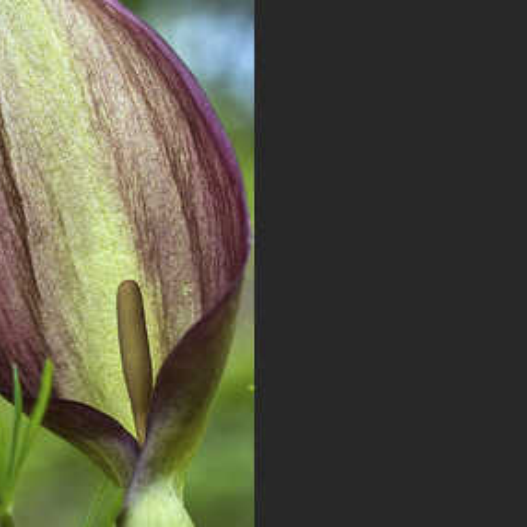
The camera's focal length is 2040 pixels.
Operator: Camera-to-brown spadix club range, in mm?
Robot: 518
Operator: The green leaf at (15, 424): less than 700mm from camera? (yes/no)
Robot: yes
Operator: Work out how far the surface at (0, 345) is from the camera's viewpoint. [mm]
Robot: 521
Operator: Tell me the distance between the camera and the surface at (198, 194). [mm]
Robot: 521
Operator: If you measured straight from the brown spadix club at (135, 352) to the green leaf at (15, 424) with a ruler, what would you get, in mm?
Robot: 52
